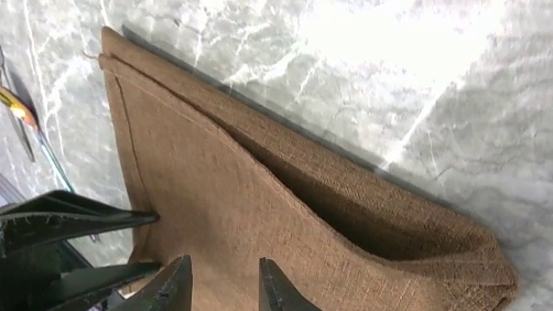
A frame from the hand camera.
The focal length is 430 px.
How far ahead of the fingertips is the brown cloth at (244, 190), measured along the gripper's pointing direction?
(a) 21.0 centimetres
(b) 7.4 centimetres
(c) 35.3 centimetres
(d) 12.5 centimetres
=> b
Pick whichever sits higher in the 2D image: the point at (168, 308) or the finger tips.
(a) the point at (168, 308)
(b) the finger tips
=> b
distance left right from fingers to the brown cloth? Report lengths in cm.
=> Right 0.7 centimetres.
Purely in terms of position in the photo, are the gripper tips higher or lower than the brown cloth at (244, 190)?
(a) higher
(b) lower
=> b
